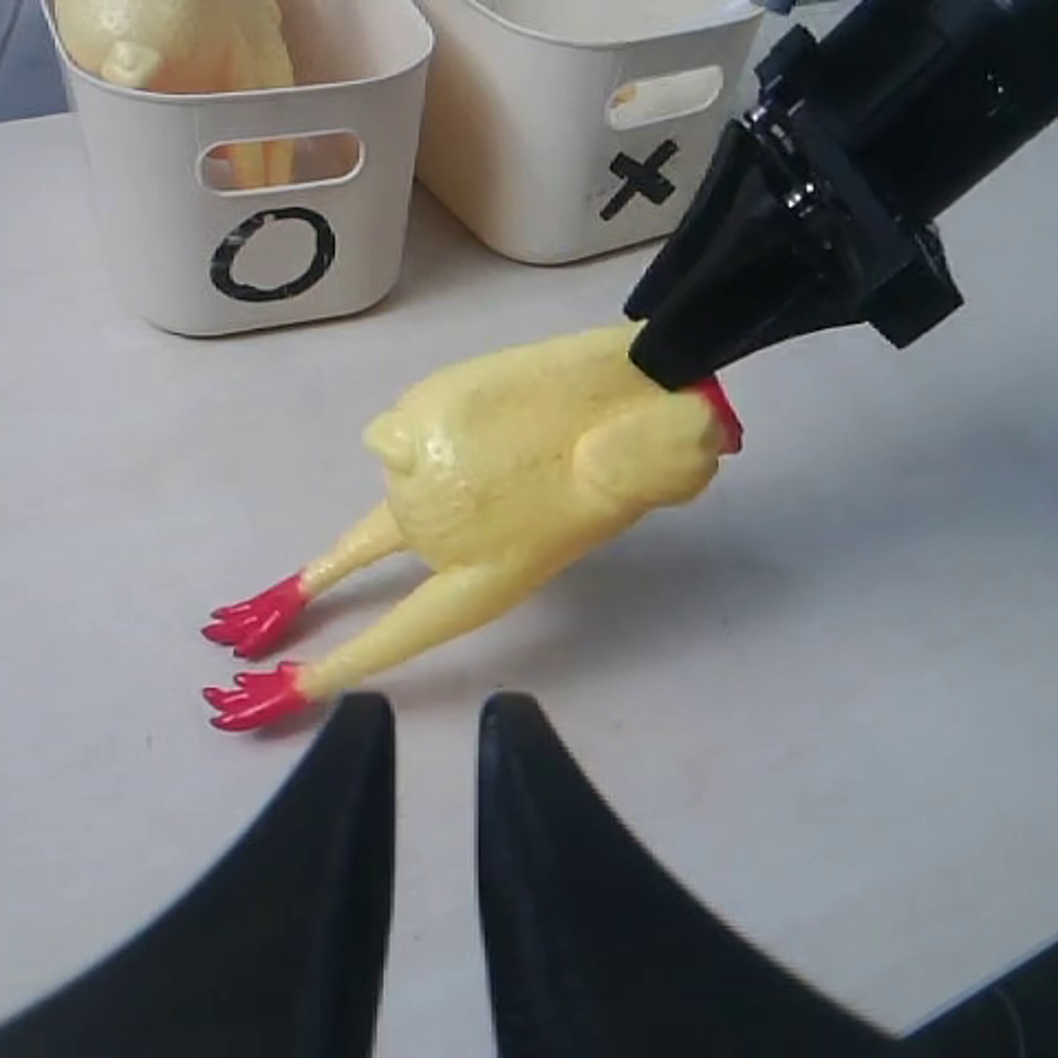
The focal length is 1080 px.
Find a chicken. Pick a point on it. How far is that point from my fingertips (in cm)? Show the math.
Where the fingertips would meet: pixel (445, 768), depth ≈ 12.0 cm
Chicken: pixel (523, 452), depth ≈ 36.0 cm
Ahead = object depth - fingertip depth = 36.0 - 12.0 = 24.0 cm
Right of the fingertips ≈ 2.9 cm
Down from the fingertips ≈ -4.1 cm
Straight-line distance = √(ahead² + right² + down²) = √(24.0² + 2.9² + (-4.1)²) = 24.5 cm
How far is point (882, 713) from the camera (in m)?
0.456
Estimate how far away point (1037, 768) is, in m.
0.443
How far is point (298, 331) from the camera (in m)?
0.601
